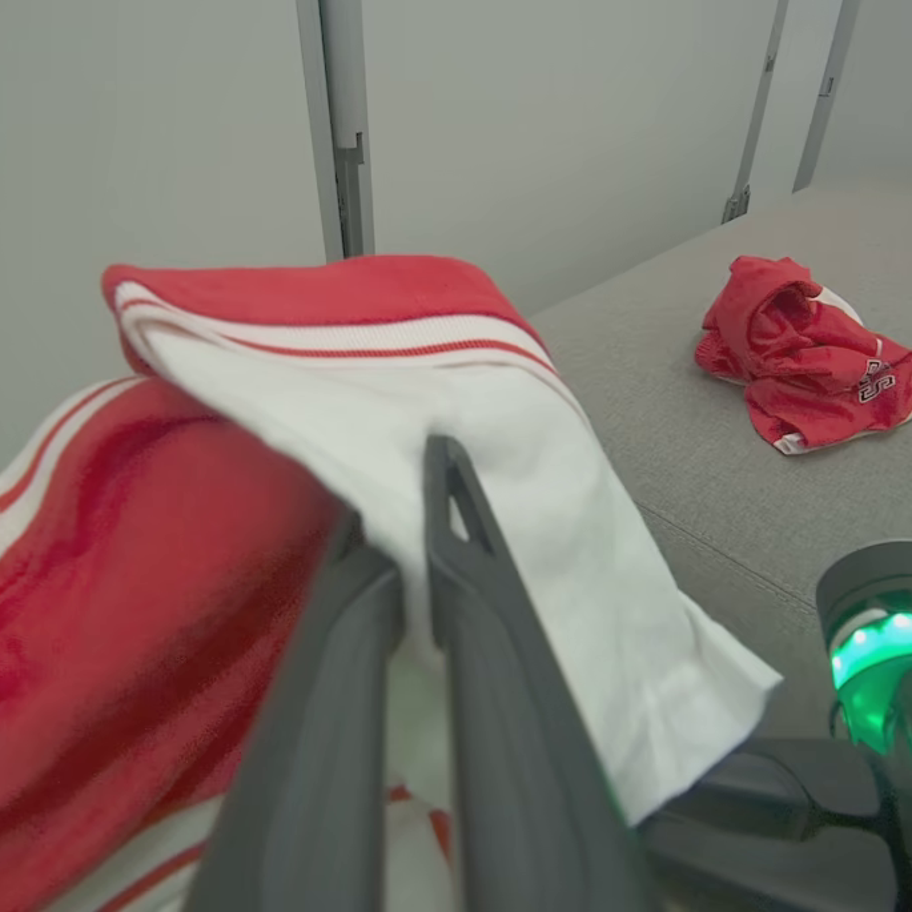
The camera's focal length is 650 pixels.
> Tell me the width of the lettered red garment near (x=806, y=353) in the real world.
15.0 cm
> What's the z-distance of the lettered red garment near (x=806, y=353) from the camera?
46.4 cm
